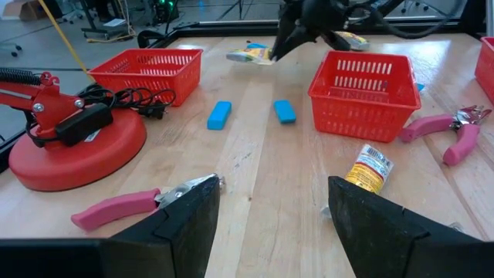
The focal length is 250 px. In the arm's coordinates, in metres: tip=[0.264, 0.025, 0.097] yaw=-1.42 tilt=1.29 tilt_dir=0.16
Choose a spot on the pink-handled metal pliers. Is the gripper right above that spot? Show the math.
Pink-handled metal pliers: pixel (465, 120)
Going straight down, the gripper lands: below the picture
Gap right in the picture ≈ 0.243 m
Gap up in the picture ≈ 0.174 m
Picture right, in the arm's axes = (cos(yaw), sin(yaw)) = (cos(-1.42), sin(-1.42)) = (0.150, -0.989)
Picture up, in the arm's axes = (-sin(yaw), cos(yaw)) = (0.989, 0.150)
Move = gap right × picture right + gap up × picture up = 0.243 × (0.150, -0.989) + 0.174 × (0.989, 0.150) = (0.209, -0.214) m
New position = tip + move = (0.264, 0.025) + (0.209, -0.214) = (0.473, -0.189) m
Distance to move = √(0.209² + (-0.214)²) = 0.299 m
Lined up (within 0.02 m)? 0.299 ≥ 0.02, so no
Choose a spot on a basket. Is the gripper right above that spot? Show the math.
Basket: pixel (363, 89)
Going straight down, the gripper lands: below the picture
Gap right in the picture ≈ 0.162 m
Gap up in the picture ≈ 0.284 m
Picture right, in the arm's axes = (cos(yaw), sin(yaw)) = (cos(-1.42), sin(-1.42)) = (0.150, -0.989)
Picture up, in the arm's axes = (-sin(yaw), cos(yaw)) = (0.989, 0.150)
Move = gap right × picture right + gap up × picture up = 0.162 × (0.150, -0.989) + 0.284 × (0.989, 0.150) = (0.305, -0.118) m
New position = tip + move = (0.264, 0.025) + (0.305, -0.118) = (0.569, -0.093) m
Distance to move = √(0.305² + (-0.118)²) = 0.327 m
Lined up (within 0.02 m)? 0.327 ≥ 0.02, so no
